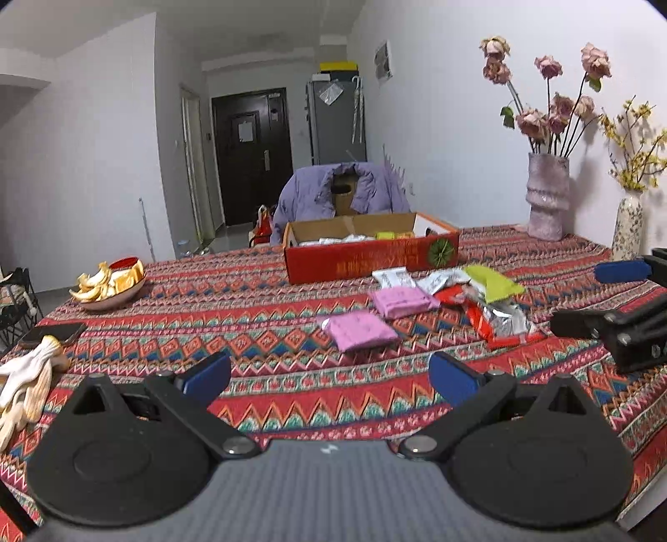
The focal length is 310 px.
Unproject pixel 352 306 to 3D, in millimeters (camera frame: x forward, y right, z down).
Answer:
(465, 31, 42)

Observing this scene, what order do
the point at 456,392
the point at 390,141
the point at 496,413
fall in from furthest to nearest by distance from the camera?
the point at 390,141 > the point at 456,392 > the point at 496,413

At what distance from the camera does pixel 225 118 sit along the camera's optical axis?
13.741 feet

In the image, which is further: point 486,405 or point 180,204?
point 180,204

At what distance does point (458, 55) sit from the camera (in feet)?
3.596

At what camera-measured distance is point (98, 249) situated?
2.512 metres

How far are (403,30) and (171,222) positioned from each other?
2.549 meters

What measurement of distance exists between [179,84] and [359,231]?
3350 mm

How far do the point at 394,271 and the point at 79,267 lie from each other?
11.289ft

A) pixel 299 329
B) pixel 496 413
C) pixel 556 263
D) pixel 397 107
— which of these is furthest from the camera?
pixel 397 107

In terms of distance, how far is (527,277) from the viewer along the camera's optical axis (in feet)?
1.638

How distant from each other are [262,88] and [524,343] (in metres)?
4.964

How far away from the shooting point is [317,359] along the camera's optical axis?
0.351 meters

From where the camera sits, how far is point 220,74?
3838 mm

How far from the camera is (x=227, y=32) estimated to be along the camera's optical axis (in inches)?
109.72

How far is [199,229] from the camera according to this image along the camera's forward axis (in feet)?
11.875

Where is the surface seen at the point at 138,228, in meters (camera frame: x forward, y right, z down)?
(2.533, -1.839, -0.468)

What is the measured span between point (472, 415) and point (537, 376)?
284 millimetres

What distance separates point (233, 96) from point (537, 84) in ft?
14.982

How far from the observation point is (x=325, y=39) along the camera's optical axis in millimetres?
3002

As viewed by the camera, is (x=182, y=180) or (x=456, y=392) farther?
(x=182, y=180)

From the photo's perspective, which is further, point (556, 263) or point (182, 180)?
point (182, 180)

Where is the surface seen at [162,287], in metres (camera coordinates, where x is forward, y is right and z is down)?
(0.596, -0.360, 0.019)
